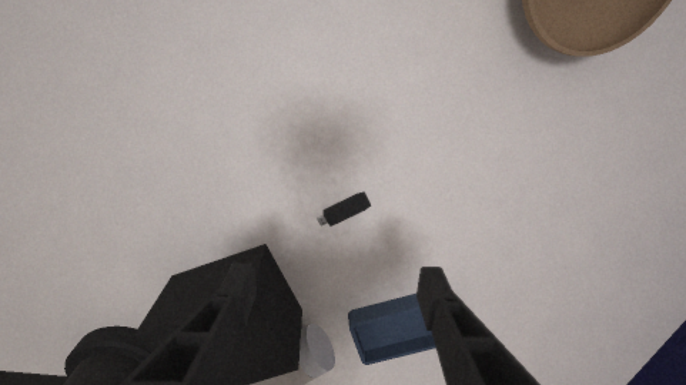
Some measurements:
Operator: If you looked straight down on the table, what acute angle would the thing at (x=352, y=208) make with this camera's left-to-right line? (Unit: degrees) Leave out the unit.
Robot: 27
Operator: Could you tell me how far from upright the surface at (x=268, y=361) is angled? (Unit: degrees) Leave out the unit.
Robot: 90
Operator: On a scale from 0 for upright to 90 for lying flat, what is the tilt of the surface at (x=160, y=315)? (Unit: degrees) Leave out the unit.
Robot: 0
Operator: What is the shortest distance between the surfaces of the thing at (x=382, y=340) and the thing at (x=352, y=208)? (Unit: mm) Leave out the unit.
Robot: 99
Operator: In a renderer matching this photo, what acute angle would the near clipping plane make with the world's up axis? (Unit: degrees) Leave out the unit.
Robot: 66
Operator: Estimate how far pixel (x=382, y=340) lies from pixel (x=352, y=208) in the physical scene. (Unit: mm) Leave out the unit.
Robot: 155
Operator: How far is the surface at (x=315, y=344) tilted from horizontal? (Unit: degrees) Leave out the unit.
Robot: 89
